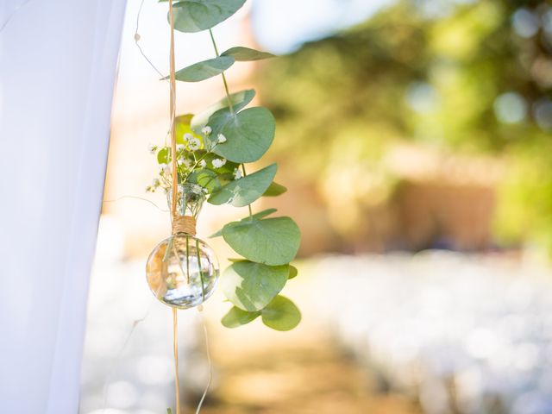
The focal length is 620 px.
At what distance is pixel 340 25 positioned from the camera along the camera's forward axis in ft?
22.5

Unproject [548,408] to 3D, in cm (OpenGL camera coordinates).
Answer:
(126, -93, -286)

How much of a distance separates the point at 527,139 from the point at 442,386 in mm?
2965

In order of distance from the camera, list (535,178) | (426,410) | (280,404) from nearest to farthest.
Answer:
(426,410) < (280,404) < (535,178)

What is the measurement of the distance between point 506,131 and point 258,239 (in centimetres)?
580

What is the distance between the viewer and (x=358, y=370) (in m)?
6.36

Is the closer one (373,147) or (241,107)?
(241,107)

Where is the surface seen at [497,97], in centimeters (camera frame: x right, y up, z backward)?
(208, 103, -584)

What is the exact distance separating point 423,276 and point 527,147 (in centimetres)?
210

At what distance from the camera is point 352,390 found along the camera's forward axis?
5.88m

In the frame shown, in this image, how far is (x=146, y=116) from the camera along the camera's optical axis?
8969 millimetres

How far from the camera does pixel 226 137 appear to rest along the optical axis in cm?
76

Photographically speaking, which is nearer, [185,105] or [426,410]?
[426,410]

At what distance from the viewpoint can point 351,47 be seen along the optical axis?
6.81 metres

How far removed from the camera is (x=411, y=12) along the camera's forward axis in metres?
6.67

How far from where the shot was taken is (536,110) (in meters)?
5.87

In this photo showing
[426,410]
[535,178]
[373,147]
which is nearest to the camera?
[426,410]

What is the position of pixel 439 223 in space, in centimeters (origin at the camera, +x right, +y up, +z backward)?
(605, -62, -2305)

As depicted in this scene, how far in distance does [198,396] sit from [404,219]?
19390 millimetres

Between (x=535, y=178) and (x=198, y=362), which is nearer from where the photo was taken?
(x=198, y=362)

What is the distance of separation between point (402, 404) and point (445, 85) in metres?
3.61

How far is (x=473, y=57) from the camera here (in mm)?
5812

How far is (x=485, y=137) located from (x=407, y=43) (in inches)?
64.3
